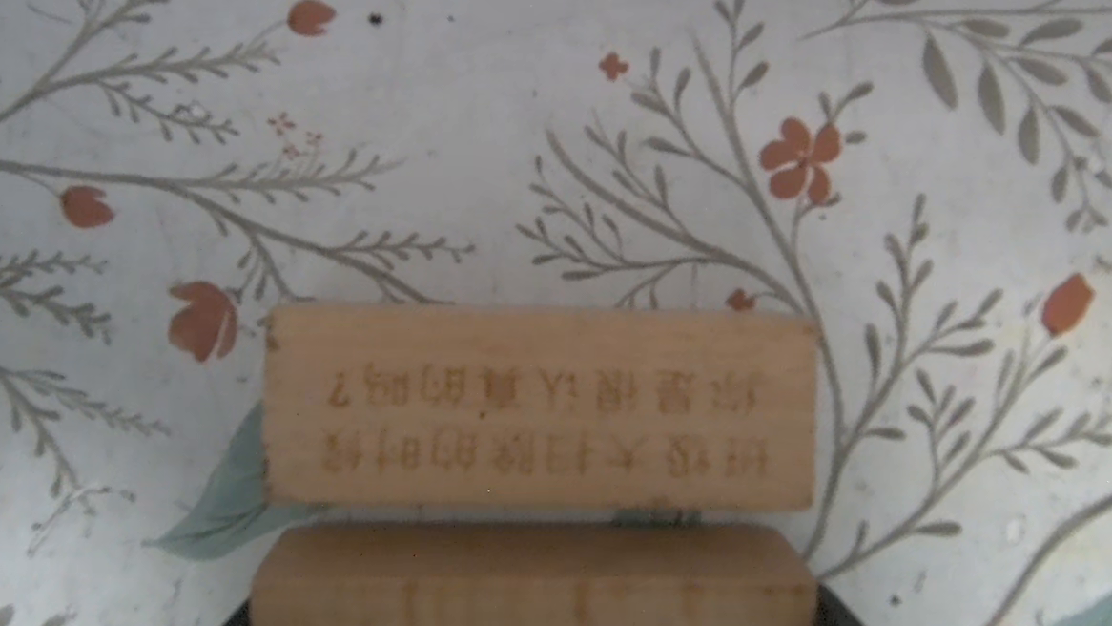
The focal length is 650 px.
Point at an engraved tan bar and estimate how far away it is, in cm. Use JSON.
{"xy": [422, 405], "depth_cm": 8.7}
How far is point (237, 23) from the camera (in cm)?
10.1
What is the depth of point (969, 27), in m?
0.103
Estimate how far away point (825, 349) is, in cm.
10.2
